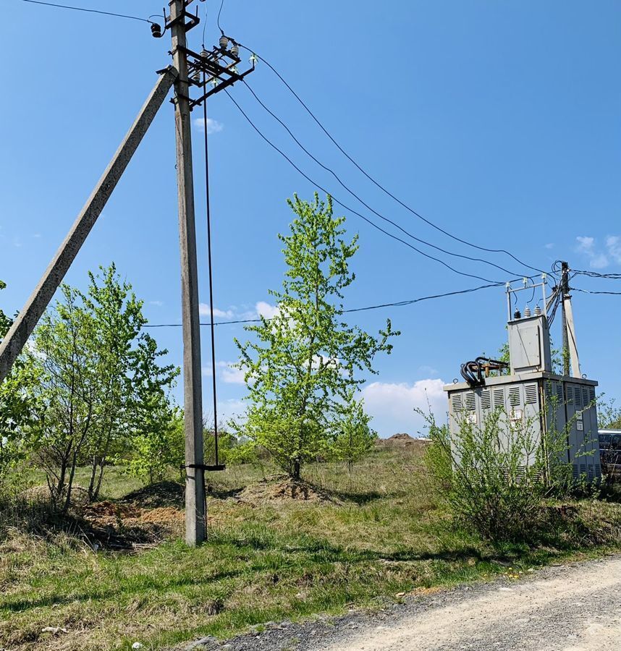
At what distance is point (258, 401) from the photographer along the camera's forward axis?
1662 centimetres

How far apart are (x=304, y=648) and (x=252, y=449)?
459 inches

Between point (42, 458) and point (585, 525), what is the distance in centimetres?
1213

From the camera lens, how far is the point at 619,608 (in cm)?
690

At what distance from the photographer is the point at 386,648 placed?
5801 mm

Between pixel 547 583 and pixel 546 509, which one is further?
pixel 546 509

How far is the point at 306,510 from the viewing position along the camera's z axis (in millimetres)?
13273

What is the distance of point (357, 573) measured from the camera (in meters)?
8.48

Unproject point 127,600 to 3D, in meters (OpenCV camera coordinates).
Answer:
(-2.24, 3.36, 7.20)

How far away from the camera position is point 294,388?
53.1 feet

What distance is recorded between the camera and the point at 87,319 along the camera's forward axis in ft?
49.5

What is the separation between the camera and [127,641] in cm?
613

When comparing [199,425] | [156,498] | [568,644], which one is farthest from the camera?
[156,498]

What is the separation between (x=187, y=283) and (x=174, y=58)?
417 cm

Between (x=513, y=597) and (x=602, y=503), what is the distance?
22.2 feet

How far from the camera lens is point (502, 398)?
557 inches

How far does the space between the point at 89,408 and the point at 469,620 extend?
10610mm

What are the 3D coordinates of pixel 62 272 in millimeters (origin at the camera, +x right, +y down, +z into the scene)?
(-3236, -694, 7688)

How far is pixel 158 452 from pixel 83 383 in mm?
5960

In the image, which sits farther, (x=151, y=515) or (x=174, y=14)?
(x=151, y=515)

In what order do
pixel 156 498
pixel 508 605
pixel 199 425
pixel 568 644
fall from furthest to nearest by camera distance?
pixel 156 498 → pixel 199 425 → pixel 508 605 → pixel 568 644

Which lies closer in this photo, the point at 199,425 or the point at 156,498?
the point at 199,425

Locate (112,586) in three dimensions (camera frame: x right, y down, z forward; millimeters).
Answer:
(-2645, 3487, 7871)
